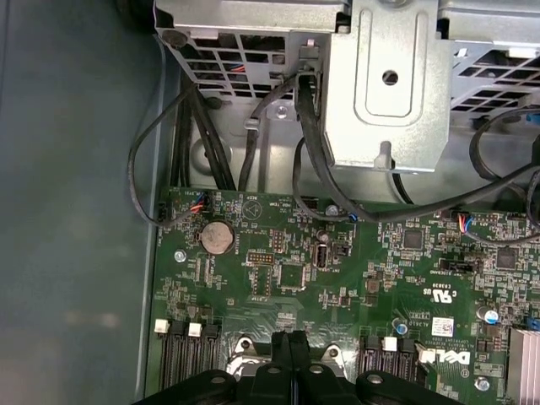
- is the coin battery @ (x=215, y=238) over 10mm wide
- Yes.
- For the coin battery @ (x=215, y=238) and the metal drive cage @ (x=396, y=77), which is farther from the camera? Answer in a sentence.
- The coin battery lies farther out.
